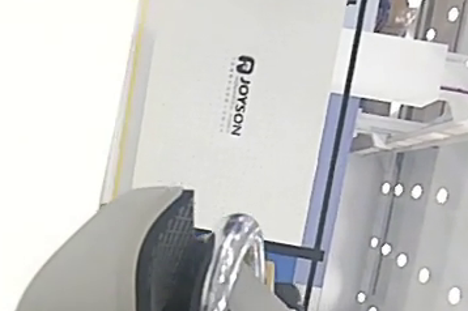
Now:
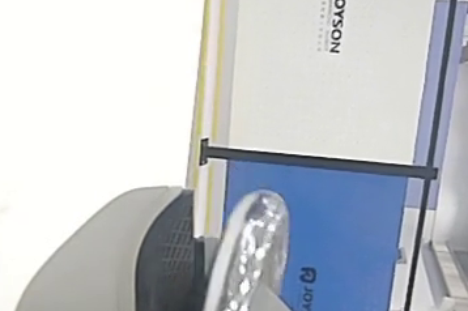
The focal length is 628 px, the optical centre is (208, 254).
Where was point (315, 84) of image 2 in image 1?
[216, 162]
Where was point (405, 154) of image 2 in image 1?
[296, 235]
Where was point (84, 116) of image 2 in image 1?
[6, 198]
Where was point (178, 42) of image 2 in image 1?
[95, 130]
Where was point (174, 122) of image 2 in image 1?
[85, 201]
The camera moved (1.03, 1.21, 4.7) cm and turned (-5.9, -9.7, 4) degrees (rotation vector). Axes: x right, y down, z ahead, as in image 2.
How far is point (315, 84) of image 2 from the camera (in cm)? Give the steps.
Same point in image 1: (216, 162)
Lens distortion: small
Without the rotation = (216, 162) rotated by (5.9, 9.7, -4) degrees = (316, 88)
Shift in y = 88 - 84 = 4 px, too small to triangulate
Estimated depth ≈ 299.1 cm
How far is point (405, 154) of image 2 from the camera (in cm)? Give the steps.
Same point in image 1: (296, 235)
Lens distortion: small
Without the rotation = (296, 235) rotated by (5.9, 9.7, -4) degrees = (406, 157)
Shift in y = 157 - 154 = 3 px, too small to triangulate
Estimated depth ≈ 298.1 cm
